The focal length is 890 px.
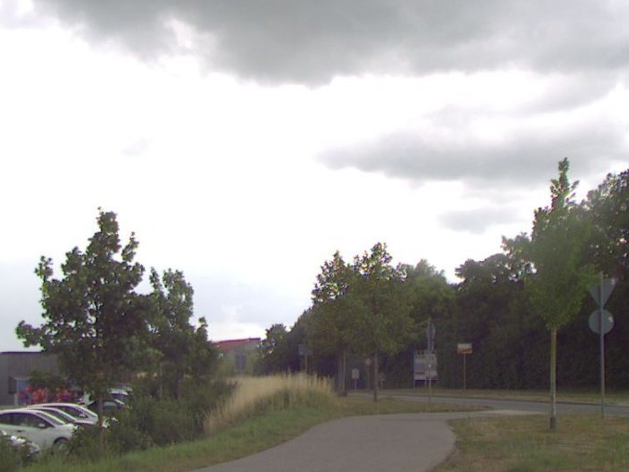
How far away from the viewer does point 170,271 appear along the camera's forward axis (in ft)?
118

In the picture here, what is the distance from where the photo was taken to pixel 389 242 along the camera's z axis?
36.1 m

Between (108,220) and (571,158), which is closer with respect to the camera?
(571,158)

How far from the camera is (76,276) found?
19.6 meters

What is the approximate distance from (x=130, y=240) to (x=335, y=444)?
7891 mm

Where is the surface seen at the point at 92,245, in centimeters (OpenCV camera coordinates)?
(-518, 20, 2051)

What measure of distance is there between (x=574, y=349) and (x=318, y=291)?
65.2 feet

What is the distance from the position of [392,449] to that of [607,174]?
6043cm

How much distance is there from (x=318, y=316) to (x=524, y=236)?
2314cm

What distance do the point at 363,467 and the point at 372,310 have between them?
24.1 meters

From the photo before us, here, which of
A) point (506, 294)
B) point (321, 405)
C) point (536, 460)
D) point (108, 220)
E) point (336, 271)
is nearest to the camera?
point (536, 460)

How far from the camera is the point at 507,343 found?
60501 mm

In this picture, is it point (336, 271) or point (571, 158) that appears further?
point (336, 271)

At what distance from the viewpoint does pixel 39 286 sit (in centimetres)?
2096

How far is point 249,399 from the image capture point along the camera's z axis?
91.4ft

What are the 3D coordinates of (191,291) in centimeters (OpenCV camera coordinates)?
(-512, 220, 3654)

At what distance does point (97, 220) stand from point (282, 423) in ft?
20.8

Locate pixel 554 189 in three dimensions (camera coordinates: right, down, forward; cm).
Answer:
(478, -85, 1874)

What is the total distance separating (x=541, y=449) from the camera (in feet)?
42.2

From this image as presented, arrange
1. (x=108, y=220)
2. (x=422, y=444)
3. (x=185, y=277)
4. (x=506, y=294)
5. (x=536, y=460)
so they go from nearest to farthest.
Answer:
(x=536, y=460), (x=422, y=444), (x=108, y=220), (x=185, y=277), (x=506, y=294)

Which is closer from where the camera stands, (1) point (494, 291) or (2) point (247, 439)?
(2) point (247, 439)

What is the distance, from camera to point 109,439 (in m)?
21.9

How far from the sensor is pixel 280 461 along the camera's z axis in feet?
40.3
